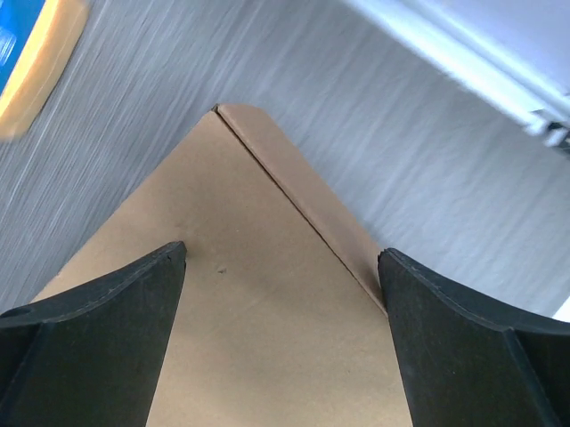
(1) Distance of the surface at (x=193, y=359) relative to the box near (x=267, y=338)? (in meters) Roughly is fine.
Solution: about 0.04 m
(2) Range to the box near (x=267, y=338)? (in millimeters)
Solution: about 154 mm
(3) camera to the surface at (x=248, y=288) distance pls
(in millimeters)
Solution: about 150 mm
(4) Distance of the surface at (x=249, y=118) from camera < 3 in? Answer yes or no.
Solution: no
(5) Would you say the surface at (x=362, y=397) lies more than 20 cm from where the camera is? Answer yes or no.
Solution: no
